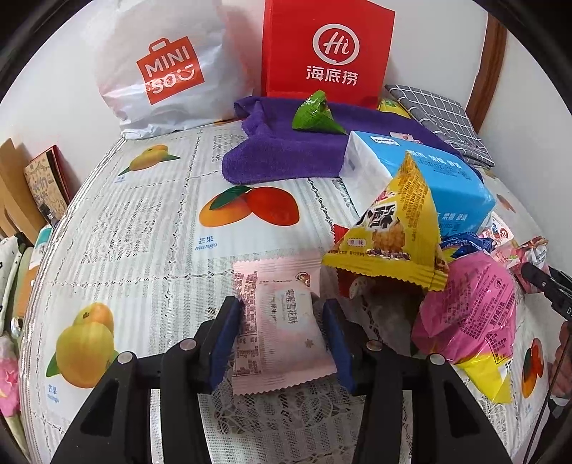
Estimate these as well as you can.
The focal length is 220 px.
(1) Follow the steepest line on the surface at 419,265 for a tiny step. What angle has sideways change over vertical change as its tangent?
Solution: 52 degrees
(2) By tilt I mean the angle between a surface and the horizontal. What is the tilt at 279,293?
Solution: 7 degrees
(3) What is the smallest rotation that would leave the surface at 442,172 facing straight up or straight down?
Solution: 6 degrees
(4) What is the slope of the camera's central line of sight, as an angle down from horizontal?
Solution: 47 degrees
